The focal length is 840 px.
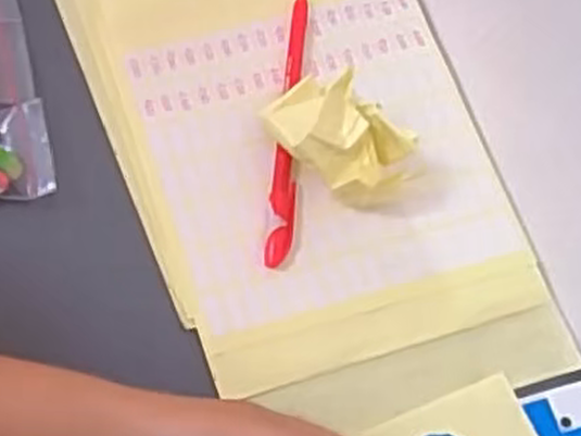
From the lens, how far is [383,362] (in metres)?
0.415

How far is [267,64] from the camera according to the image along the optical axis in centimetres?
44.8

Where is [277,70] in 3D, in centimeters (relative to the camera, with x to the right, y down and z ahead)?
(-0.8, -7.8, 44.8)

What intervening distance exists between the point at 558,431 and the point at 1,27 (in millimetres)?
330

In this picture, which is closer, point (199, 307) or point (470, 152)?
point (199, 307)

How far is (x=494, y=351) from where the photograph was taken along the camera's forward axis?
16.90 inches

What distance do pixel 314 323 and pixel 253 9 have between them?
0.548ft

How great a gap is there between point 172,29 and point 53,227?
12.4 centimetres

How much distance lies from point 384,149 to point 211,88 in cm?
9.1

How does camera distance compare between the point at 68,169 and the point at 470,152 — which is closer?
the point at 68,169

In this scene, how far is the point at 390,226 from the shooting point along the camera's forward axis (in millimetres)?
436

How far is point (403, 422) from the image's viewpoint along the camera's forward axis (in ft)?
1.339

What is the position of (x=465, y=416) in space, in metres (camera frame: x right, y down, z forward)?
(0.075, 0.089, 0.416)

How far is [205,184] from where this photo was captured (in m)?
0.420

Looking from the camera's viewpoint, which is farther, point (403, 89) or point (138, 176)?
point (403, 89)

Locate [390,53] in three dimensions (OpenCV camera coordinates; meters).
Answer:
(0.050, -0.088, 0.464)

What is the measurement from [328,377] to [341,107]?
125mm

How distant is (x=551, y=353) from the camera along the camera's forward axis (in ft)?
1.424

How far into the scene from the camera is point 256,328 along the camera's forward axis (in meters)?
0.404

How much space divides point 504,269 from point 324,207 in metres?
0.091

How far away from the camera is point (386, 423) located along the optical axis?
1.332 feet
